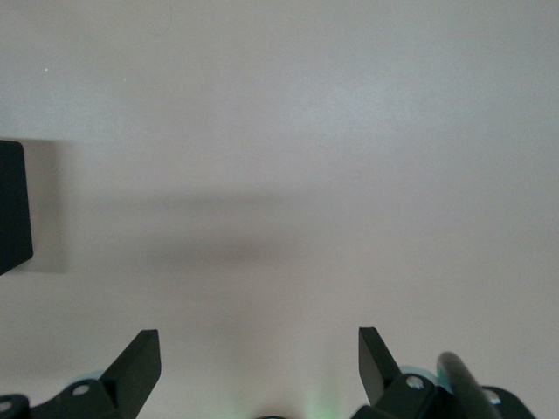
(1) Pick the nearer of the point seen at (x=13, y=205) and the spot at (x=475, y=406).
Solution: The spot at (x=475, y=406)
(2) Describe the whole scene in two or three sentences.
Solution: A plain, pale grey surface fills most of the view, with soft shadows across it. Two black gripper fingers with visible screws come in from the bottom left and bottom right. A dark, blocky object is cut off at the left edge, and there's a faint greenish glow near the bottom.
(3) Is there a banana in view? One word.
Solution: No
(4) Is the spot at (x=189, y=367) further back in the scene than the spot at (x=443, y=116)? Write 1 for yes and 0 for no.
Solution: 1
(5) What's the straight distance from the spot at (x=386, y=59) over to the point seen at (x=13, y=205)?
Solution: 0.687 metres
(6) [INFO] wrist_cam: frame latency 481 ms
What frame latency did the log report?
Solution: The log reported a frame latency of 481 ms.
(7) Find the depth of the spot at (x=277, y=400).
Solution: 0.693 metres
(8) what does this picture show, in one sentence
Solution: It shows a mostly bare pale grey surface seen past black gripper fingers, with part of a dark object at the left edge.
